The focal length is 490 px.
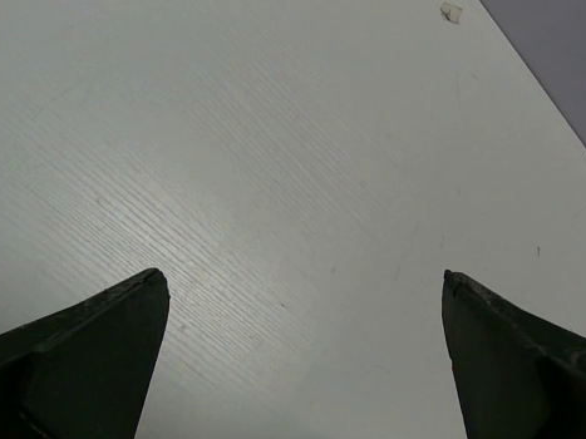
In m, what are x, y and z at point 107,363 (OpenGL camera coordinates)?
(-0.040, -0.031, -0.109)

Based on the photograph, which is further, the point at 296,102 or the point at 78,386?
the point at 296,102

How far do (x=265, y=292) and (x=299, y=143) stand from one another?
121 millimetres

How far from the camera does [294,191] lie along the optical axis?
1.260ft

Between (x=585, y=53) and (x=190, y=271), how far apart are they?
18.03 inches

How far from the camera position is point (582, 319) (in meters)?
0.53

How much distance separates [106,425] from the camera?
0.357ft

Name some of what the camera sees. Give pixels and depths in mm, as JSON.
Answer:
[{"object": "small white scrap", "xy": [453, 10], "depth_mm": 500}]

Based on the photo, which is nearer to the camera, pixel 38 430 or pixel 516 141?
pixel 38 430

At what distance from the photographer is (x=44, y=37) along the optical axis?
319mm

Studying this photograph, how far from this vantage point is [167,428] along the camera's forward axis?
1.036 feet

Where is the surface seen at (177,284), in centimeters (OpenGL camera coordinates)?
(-7.7, -4.3, -33.3)

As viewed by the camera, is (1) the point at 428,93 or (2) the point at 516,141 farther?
(2) the point at 516,141

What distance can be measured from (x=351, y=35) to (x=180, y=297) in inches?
10.60

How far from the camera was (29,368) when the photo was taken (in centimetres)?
8.1

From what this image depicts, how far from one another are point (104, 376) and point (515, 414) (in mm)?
85

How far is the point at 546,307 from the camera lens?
500 millimetres

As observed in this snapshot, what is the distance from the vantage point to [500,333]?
0.323 feet
